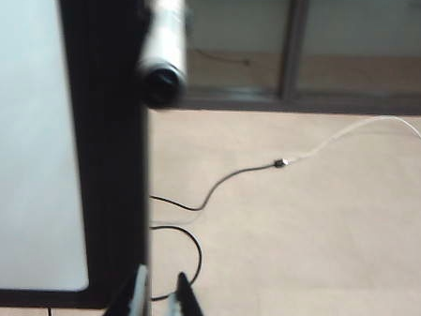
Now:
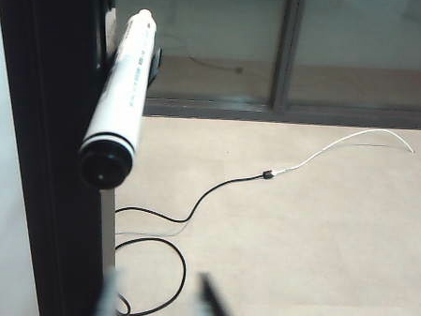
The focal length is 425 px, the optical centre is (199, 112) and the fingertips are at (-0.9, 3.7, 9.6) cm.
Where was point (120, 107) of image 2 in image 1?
[172, 47]
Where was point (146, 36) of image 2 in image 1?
out of view
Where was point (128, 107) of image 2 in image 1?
[178, 47]
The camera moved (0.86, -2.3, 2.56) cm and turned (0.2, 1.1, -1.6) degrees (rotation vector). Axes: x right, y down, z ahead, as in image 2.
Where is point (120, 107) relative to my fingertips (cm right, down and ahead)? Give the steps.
Match in image 1: (172, 47)
Lens distortion: small
Corrected for the turn = (172, 47) rotated by (-0.2, -1.1, 1.6) degrees = (166, 48)
Disparity in y = 48 - 107 = -59 px
Pixels from centre = 48 - 112 = -64 px
Depth = (focal length · move down - pixels from centre · move ahead) / disparity = (425 · (-2.3) - (-64) · 2.56) / (-59) = (-977.5 - (-163.84)) / (-59) = -813.66 / (-59) = 13.8 cm
Right of the camera = (x - centre x) · depth / focal length = (120 - 199) · 13.8 / 425 = -2.6 cm
Down from the camera = (y - centre y) · depth / focal length = (107 - 112) · 13.8 / 425 = -0.2 cm
Offset = (right, down, depth) - fingertips = (-2.6, -0.2, 13.8) - (-0.9, 3.7, 9.6) = (-1.7, -3.9, 4.2) cm
Between the fingers? no
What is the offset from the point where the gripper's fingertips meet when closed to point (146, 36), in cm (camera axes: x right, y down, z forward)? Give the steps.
Match in image 1: out of view, so can't triangulate
Estimated depth ≈ 18.5 cm
Right of the camera = (x - centre x) · depth / focal length = (146 - 199) · 18.5 / 425 = -2.3 cm
Down from the camera = (y - centre y) · depth / focal length = (36 - 112) · 18.5 / 425 = -3.3 cm
Offset = (right, down, depth) - fingertips = (-2.3, -3.3, 18.5) - (-0.9, 3.7, 9.6) = (-1.4, -7.0, 8.9) cm
Between the fingers? no
